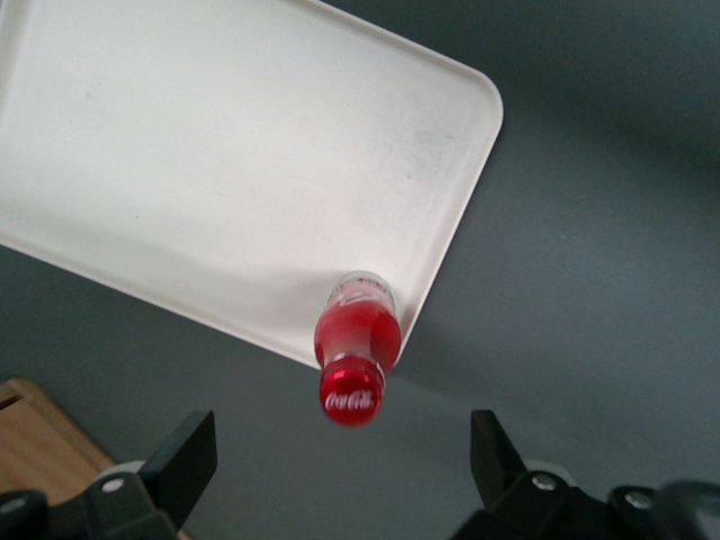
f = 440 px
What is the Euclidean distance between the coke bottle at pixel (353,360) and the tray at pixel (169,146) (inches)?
9.7
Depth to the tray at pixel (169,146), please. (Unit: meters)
0.342
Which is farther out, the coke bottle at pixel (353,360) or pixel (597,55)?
pixel (597,55)
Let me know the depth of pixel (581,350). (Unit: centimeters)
37.7
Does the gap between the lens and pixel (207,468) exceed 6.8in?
no
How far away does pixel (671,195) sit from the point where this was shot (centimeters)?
35.7
